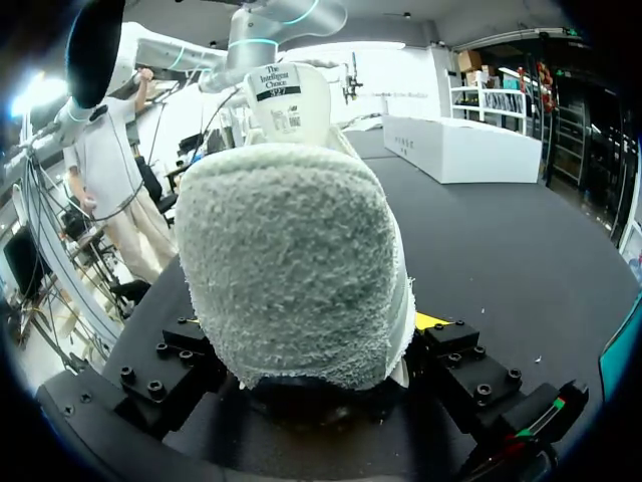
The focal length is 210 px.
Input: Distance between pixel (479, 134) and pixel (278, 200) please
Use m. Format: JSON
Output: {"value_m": 0.374}
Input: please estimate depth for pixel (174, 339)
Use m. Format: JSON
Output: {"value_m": 0.063}
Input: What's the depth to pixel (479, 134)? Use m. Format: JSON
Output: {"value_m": 0.248}
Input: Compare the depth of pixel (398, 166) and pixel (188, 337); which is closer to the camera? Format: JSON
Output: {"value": "pixel (188, 337)"}
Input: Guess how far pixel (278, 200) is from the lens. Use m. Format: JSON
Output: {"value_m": 0.044}
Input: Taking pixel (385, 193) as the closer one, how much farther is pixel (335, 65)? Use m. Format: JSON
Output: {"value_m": 0.889}
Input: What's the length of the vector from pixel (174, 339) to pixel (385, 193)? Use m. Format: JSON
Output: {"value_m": 0.302}
